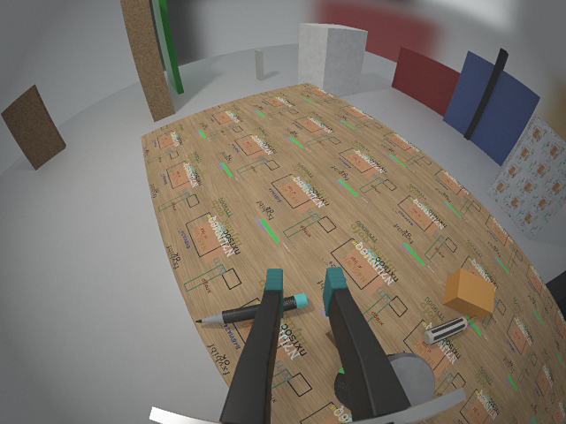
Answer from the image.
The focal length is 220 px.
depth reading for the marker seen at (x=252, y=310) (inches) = 10.0
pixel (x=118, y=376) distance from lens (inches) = 22.7
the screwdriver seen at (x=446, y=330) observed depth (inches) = 8.5
